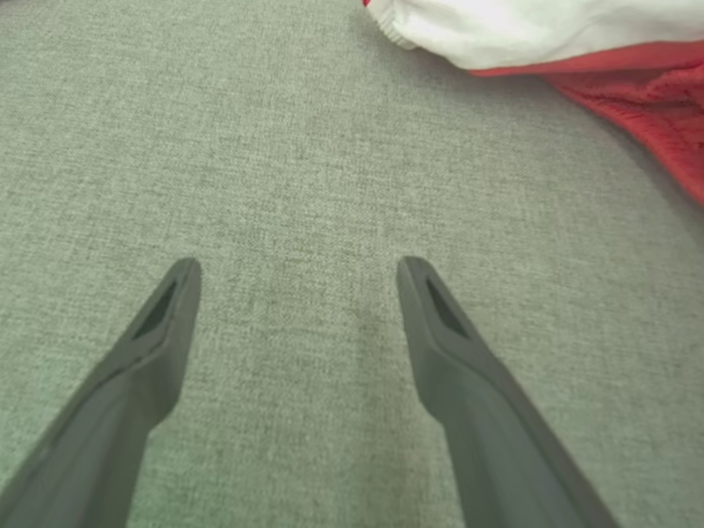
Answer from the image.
Q: From the camera, how far is point (431, 243), in m?
A: 0.148 m
Q: In terms of depth, which comes first from the camera: the point at (656, 5) or point (600, 90)?
A: the point at (656, 5)
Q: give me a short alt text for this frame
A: An open two-finger gripper over a grey-green woven surface, with red and white fabric at the upper right.
Q: Checking: how far is point (415, 291) from my camera right now, in m?
A: 0.099 m
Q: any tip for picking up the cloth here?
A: Pinch a loose fold or edge of the fabric between the fingers and lift it slowly so it doesn't slip out.
Q: Which is closest to the camera between point (354, 88) and point (393, 179)?
A: point (393, 179)
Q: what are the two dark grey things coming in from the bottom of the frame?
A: They're the two fingers of the gripper, held apart.
